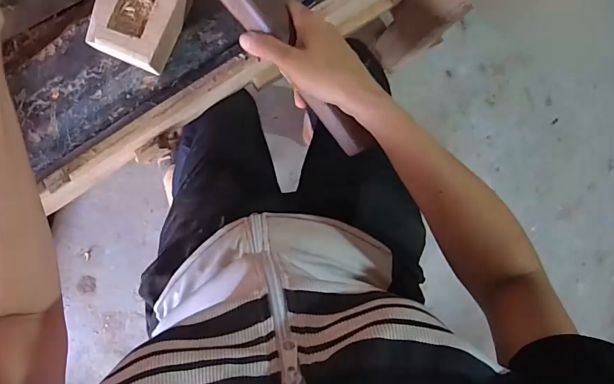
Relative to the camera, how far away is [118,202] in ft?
3.601

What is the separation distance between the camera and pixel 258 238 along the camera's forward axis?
16.63 inches

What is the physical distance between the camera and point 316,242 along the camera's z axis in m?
0.426

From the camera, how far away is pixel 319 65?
36.2 centimetres

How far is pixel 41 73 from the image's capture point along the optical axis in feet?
1.424

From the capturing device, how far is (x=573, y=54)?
1.249 meters

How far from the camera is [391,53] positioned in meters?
1.112

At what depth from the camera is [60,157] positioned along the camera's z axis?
45.6 centimetres
